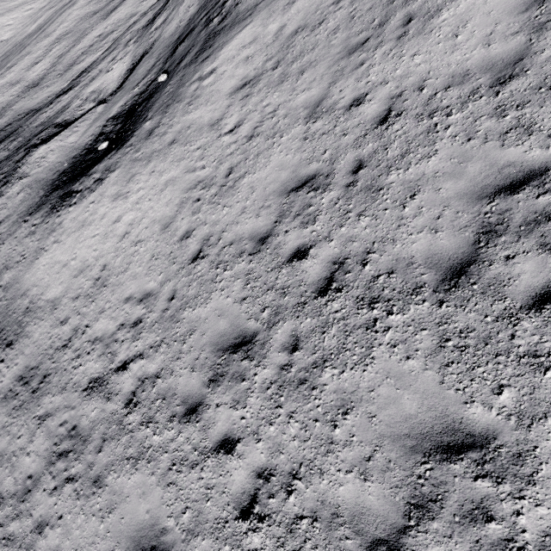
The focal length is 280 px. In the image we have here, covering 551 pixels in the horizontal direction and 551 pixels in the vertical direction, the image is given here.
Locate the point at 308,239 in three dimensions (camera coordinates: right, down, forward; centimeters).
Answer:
(74, -80, 617)

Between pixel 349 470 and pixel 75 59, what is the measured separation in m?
99.6

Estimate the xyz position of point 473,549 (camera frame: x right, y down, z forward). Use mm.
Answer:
(2398, 3328, 3344)

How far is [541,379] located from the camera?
3.54 meters

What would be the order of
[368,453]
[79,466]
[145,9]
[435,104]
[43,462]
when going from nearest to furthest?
1. [368,453]
2. [435,104]
3. [79,466]
4. [43,462]
5. [145,9]

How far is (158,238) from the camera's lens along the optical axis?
9.15m

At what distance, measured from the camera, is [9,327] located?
38.1 ft

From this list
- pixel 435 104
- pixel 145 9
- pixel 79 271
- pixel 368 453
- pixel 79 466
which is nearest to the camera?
pixel 368 453

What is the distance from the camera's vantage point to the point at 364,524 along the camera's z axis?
3934 mm

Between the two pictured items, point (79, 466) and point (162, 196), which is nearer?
point (79, 466)

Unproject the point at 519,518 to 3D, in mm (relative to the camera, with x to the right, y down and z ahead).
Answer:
(2874, 2864, 3244)

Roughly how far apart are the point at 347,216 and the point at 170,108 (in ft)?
34.8

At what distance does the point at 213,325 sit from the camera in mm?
6672

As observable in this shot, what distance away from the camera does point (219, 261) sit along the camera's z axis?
7.37 metres

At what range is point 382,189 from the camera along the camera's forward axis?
566 centimetres

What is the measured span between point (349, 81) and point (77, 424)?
11.9 m

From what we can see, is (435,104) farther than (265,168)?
No

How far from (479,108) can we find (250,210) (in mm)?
5243

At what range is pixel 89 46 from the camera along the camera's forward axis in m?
68.9

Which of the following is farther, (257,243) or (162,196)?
(162,196)

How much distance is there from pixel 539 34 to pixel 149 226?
10677mm

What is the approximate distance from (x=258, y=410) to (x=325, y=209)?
4.43 m

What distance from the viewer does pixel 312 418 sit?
4.77 meters
